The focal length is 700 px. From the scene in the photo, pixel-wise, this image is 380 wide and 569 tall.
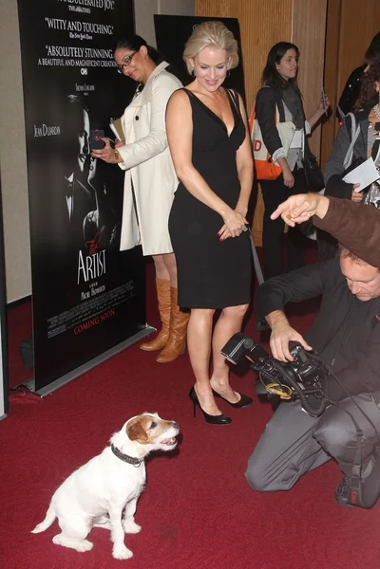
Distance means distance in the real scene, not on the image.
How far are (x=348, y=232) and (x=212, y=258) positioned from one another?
113cm

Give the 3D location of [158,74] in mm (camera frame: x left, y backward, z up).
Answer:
(159, -3494, 1051)

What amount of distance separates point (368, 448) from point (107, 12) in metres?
2.44

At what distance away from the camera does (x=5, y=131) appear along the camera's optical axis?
4.29 metres

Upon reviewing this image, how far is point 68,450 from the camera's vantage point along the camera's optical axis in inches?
120

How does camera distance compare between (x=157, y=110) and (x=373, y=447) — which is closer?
(x=373, y=447)

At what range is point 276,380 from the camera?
2322mm

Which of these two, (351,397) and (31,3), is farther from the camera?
(31,3)

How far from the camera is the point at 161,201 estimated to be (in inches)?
141

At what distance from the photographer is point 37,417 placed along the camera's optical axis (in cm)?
331

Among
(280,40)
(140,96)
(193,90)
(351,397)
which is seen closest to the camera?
(351,397)

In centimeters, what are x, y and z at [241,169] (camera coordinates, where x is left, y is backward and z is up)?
(-23, -314, 52)

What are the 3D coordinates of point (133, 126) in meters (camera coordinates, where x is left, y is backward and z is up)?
(0.29, -3.60, 0.81)

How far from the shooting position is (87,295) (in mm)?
3723

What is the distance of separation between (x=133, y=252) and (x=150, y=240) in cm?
42

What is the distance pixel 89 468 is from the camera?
2354 millimetres

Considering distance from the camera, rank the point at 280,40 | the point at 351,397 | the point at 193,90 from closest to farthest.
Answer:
1. the point at 351,397
2. the point at 193,90
3. the point at 280,40

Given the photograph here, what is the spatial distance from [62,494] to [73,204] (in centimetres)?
158

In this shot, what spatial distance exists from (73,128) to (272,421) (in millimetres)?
1684

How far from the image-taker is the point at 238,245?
307cm

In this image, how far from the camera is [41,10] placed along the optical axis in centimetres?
305

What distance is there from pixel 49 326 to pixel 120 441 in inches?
50.2
